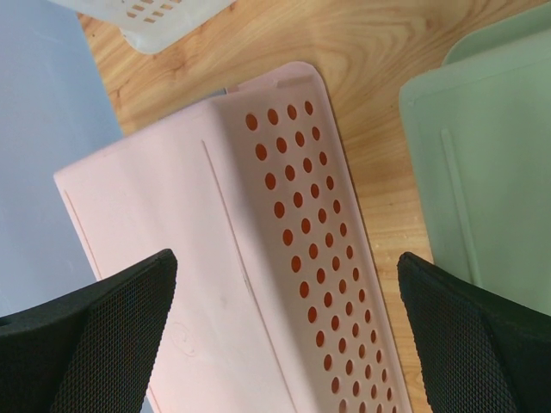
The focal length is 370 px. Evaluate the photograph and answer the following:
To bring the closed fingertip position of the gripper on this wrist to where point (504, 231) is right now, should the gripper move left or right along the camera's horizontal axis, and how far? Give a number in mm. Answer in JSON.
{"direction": "right", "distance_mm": 62}

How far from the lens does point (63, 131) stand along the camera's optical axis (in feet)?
1.24

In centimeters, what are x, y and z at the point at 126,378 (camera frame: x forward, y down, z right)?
(10.5, 4.8, -4.2)

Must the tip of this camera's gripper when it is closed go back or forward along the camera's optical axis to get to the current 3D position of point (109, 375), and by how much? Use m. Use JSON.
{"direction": "back", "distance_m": 0.054}

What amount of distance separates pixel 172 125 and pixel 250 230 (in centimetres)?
6.3

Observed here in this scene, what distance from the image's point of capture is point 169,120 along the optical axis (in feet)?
0.60

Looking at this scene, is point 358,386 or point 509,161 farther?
point 358,386

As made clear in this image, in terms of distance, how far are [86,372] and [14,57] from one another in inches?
15.02

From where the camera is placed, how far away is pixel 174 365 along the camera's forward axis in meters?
0.26

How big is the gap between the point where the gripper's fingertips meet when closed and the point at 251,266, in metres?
0.04

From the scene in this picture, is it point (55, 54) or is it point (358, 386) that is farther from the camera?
point (55, 54)

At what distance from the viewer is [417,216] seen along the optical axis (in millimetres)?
208

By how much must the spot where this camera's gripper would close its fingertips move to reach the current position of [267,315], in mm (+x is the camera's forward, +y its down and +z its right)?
(35, 34, -8)

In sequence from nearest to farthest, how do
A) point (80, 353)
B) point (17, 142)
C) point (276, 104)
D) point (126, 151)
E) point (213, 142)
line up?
1. point (80, 353)
2. point (213, 142)
3. point (276, 104)
4. point (126, 151)
5. point (17, 142)

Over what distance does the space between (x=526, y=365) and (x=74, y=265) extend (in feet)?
1.30

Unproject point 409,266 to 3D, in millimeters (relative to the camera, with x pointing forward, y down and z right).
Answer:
(135, 22, 49)

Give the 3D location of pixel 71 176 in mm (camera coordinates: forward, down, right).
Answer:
(264, -21, -143)

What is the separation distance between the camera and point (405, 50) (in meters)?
0.18

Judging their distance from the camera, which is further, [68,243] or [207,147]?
[68,243]

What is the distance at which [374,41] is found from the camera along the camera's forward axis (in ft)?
0.63

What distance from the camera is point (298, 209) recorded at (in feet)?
0.64

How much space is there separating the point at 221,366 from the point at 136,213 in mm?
106

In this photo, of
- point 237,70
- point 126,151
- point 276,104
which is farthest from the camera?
point 237,70

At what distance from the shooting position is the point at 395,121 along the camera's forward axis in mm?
198

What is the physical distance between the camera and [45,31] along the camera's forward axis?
375 mm

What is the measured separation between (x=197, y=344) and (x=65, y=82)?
0.31m

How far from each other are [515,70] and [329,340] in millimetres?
159
